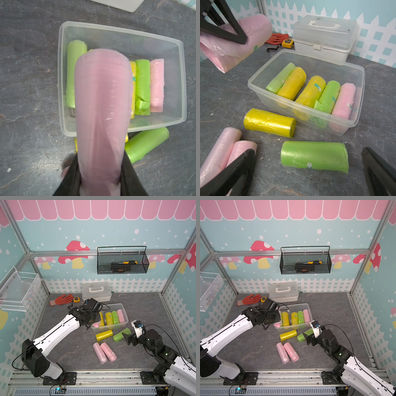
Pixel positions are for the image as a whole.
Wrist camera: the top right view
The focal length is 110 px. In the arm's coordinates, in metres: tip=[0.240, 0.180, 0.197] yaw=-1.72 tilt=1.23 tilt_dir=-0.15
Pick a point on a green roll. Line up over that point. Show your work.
Green roll: pixel (314, 156)
Spot straight below the gripper: (309, 187)
Offset right in the picture ≈ 0.011 m
Offset up in the picture ≈ 0.045 m
Picture right, in the arm's axes = (cos(yaw), sin(yaw)) = (cos(-1.72), sin(-1.72)) = (-0.149, -0.989)
Picture up, in the arm's axes = (-sin(yaw), cos(yaw)) = (0.989, -0.149)
Move = offset right × picture right + offset up × picture up = 0.011 × (-0.149, -0.989) + 0.045 × (0.989, -0.149) = (0.043, -0.018) m
Target = tip + move = (0.240, 0.180) + (0.043, -0.018) = (0.283, 0.162) m
Length of the move = √(0.043² + (-0.018)²) = 0.047 m
Lined up before moving (within 0.02 m)? 0.047 ≥ 0.02, so no
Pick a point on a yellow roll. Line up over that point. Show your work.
Yellow roll: pixel (270, 123)
Spot straight below the gripper: (309, 187)
Offset right in the picture ≈ -0.097 m
Offset up in the picture ≈ 0.113 m
Picture right, in the arm's axes = (cos(yaw), sin(yaw)) = (cos(-1.72), sin(-1.72)) = (-0.149, -0.989)
Picture up, in the arm's axes = (-sin(yaw), cos(yaw)) = (0.989, -0.149)
Move = offset right × picture right + offset up × picture up = -0.097 × (-0.149, -0.989) + 0.113 × (0.989, -0.149) = (0.126, 0.079) m
Target = tip + move = (0.240, 0.180) + (0.126, 0.079) = (0.366, 0.259) m
Length of the move = √(0.126² + 0.079²) = 0.149 m
Lined up before moving (within 0.02 m)? 0.149 ≥ 0.02, so no
